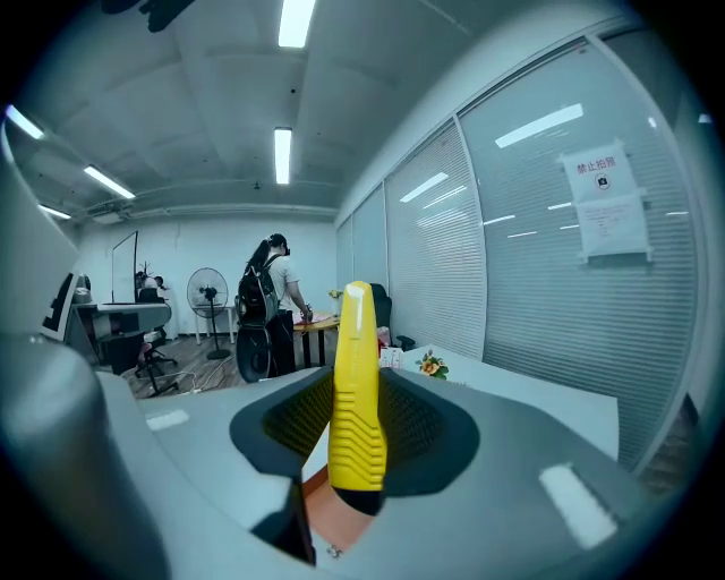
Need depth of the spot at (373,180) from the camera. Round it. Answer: Approx. 197 cm
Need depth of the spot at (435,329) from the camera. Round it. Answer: Approx. 122 cm
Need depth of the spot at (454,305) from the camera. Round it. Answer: Approx. 106 cm
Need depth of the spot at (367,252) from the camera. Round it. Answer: Approx. 225 cm
